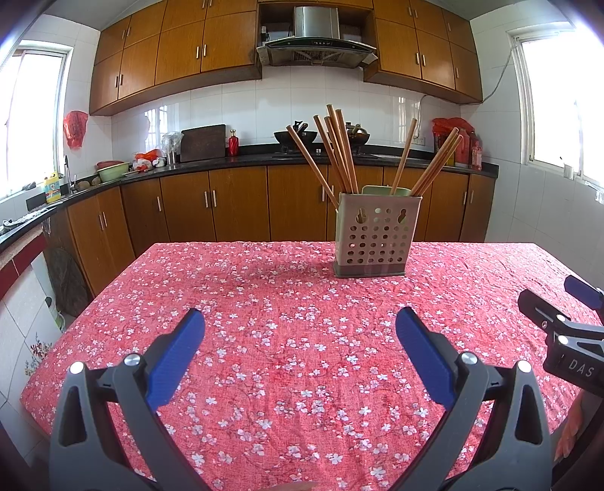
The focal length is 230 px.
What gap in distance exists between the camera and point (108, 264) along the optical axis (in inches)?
47.31

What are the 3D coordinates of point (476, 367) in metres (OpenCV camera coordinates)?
(0.062, 0.043, 0.056)

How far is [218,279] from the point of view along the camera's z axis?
38.2cm

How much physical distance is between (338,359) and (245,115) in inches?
79.49

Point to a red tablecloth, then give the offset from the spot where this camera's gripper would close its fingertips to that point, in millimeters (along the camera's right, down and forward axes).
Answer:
[287, 302], offset (-20, 46, 198)

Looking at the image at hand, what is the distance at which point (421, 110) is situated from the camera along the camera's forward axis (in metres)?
1.750

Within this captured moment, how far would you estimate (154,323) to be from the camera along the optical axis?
0.874 ft

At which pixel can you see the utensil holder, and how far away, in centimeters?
[372, 236], 36.1 centimeters

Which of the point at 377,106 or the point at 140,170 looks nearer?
the point at 140,170

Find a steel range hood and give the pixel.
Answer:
(317, 42)

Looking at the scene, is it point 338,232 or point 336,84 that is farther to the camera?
point 336,84

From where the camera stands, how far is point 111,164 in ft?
4.876

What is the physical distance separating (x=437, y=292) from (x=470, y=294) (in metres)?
0.070

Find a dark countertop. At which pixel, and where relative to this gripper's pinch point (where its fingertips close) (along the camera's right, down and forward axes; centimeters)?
(227, 161), offset (-49.1, -59.7, 128.4)

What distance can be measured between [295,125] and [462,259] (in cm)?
144.6

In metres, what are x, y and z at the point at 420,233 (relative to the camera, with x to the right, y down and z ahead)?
(0.930, -0.105, 1.637)

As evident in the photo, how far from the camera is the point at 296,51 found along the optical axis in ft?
4.117

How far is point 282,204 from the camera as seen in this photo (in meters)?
1.488

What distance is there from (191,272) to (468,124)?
8.367 feet

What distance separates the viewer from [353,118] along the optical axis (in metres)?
1.784
